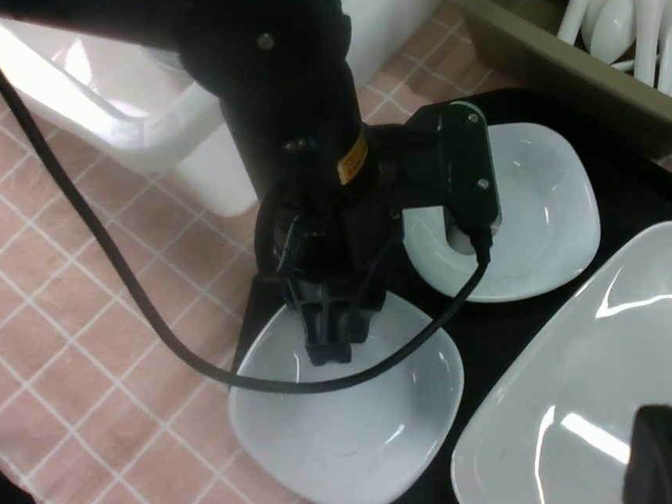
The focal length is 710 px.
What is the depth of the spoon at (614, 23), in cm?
49.7
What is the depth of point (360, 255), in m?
0.355
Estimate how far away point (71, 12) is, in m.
0.232
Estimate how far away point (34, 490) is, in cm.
44.4
